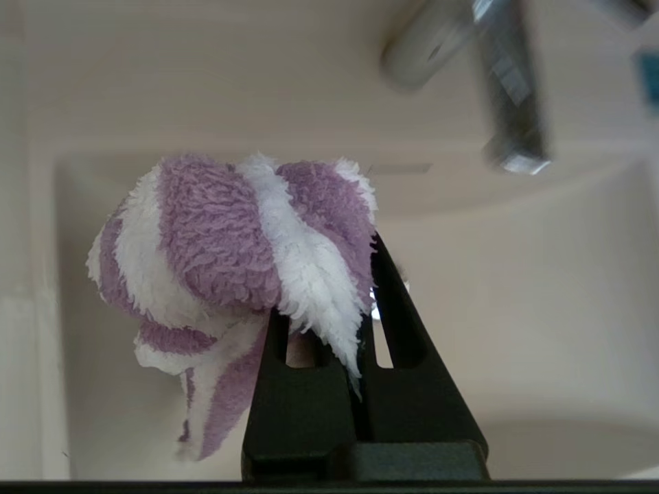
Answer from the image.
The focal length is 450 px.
How much distance separates the camera from point [375, 104] (m)? Digits only.
=> 0.396
the depth at the faucet at pixel [511, 103] (m)? Digits only.
=> 0.278
Which is nearer to us in this shot, point [554, 247] or point [327, 54]?
=> point [327, 54]
Give me the range from the camera to point [592, 265]. I need it in m. Digits only.
=> 0.539
Distance between point [592, 265] and the faucet at pixel [511, 103] please
I need it in m. Digits only.
=> 0.342
How far is point [489, 307] from where the picture was taken (m)? Digits only.
=> 0.503
What's the z-distance of point [583, 59] from the camera (m)? Digits only.
=> 0.482
